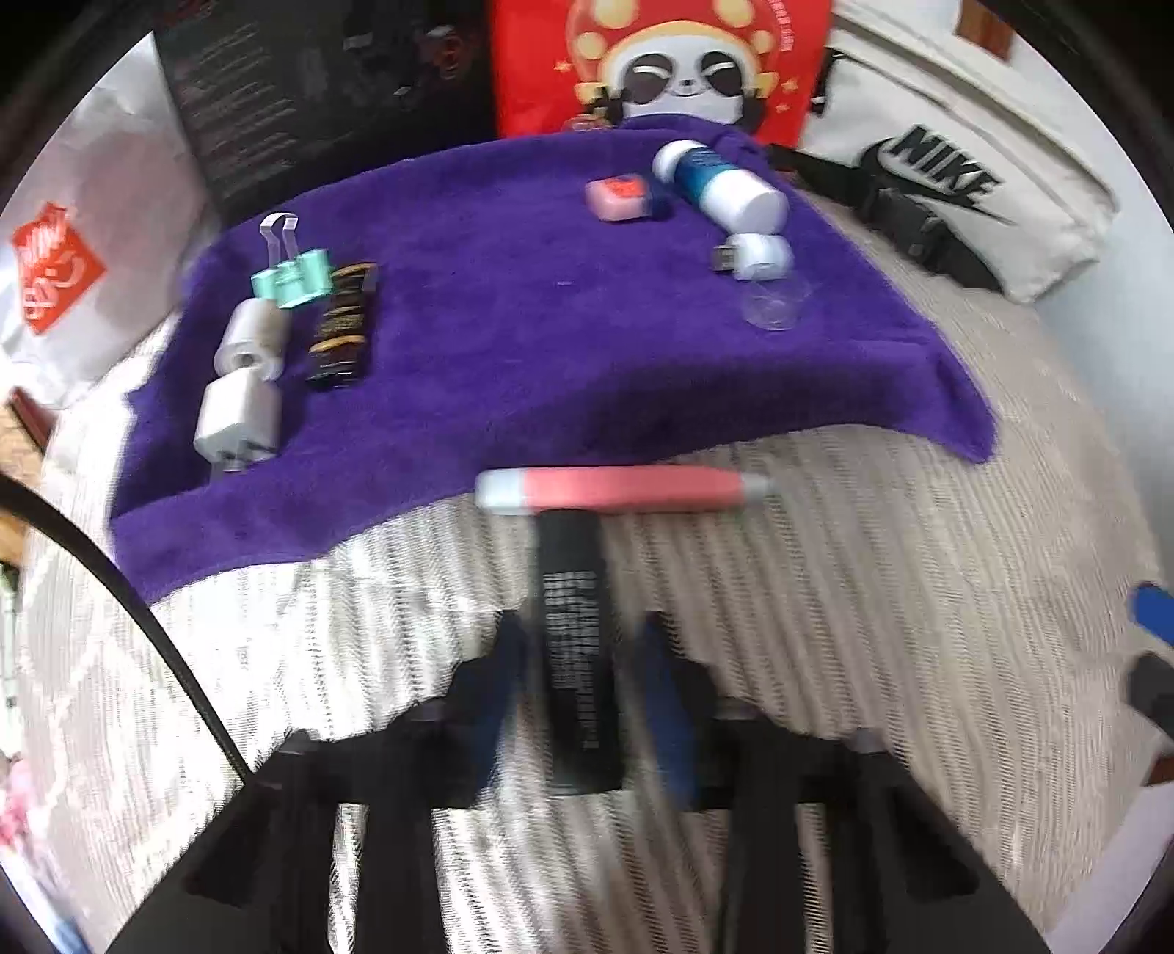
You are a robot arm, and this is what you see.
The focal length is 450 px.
Not the length, the width: how wide is the pink pen near x=658, y=488 (metres)? Answer in JSON. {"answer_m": 0.013}
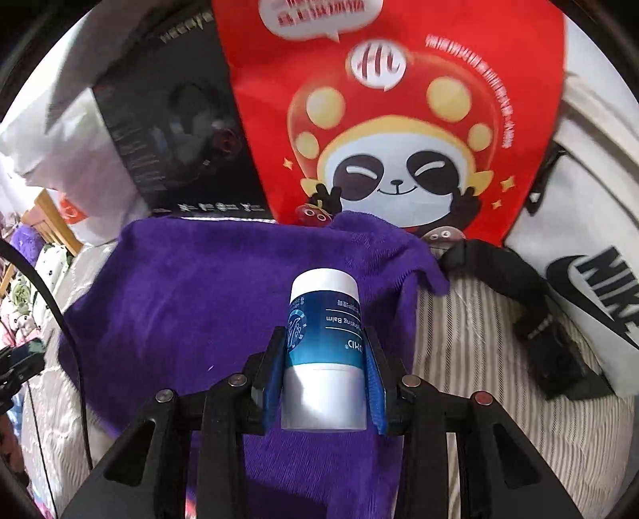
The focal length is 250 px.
Not the length, the width: how wide is the blue label near x=324, y=325 (metres)? Answer in JSON. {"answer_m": 0.031}
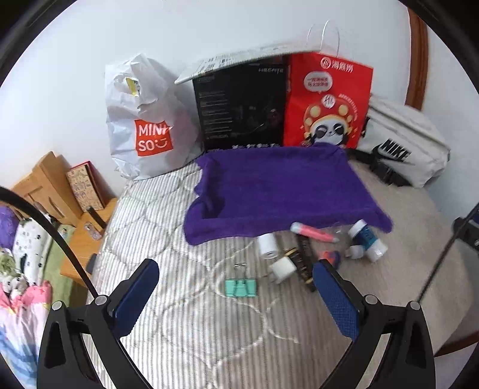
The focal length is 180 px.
Not the length, the width: how wide is the white roll near x=268, y=249 (metres)? Answer in JSON. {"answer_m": 0.030}
